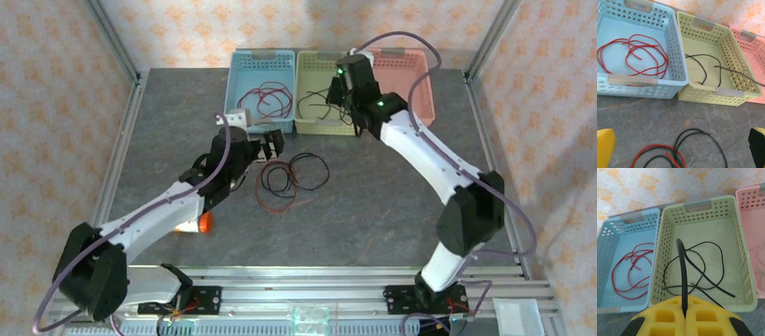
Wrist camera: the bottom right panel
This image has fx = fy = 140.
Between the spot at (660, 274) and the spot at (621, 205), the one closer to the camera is the spot at (660, 274).
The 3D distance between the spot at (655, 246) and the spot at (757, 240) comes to 27.6 centimeters.
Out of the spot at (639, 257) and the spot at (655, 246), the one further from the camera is the spot at (639, 257).
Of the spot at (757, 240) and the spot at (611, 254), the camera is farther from the spot at (611, 254).
